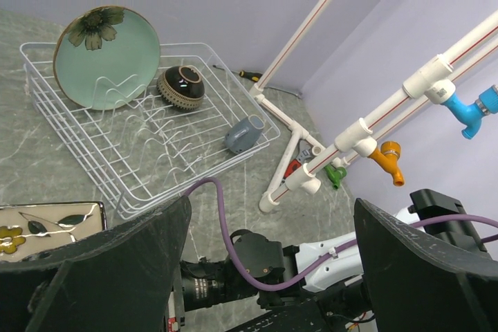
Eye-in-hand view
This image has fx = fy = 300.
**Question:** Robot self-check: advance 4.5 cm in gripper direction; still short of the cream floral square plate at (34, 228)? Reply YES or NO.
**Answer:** YES

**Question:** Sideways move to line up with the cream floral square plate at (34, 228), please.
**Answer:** Probably 32.6 cm to the left.

